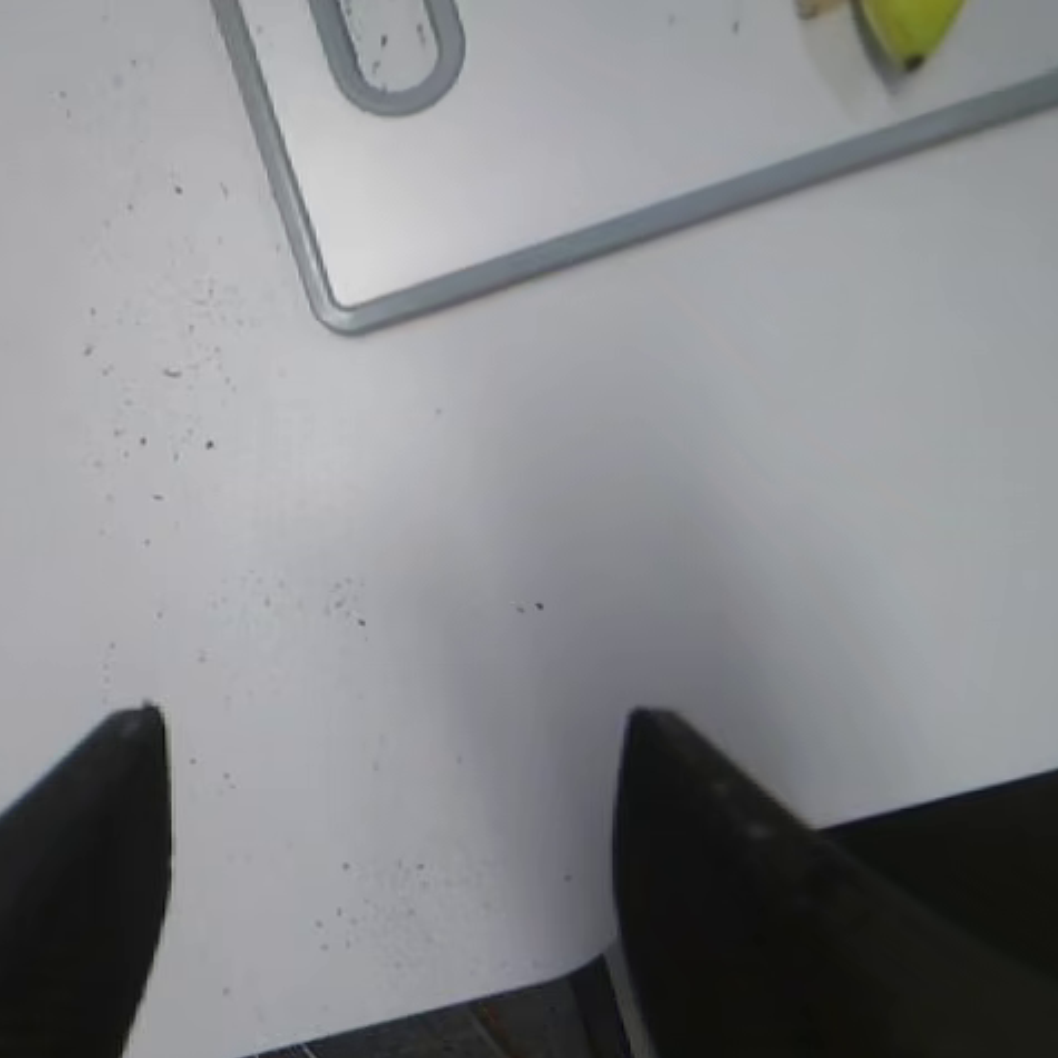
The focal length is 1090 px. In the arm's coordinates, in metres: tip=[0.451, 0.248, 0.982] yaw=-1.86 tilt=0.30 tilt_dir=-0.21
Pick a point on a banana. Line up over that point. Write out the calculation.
Banana: pixel (907, 43)
Where the gripper would land: (397, 563)
Gap right in the image ≈ 0.133 m
Gap up in the image ≈ 0.144 m
Image right, in the arm's axes = (cos(yaw), sin(yaw)) = (cos(-1.86), sin(-1.86)) = (-0.285, -0.958)
Image up, in the arm's axes = (-sin(yaw), cos(yaw)) = (0.958, -0.285)
Move = gap right × image right + gap up × image up = 0.133 × (-0.285, -0.958) + 0.144 × (0.958, -0.285) = (0.100, -0.168) m
Goal = tip + move = (0.451, 0.248) + (0.100, -0.168) = (0.551, 0.080) m
Distance to move = √(0.100² + (-0.168)²) = 0.196 m
Lined up before the move (within 0.02 m)? 0.196 ≥ 0.02, so no
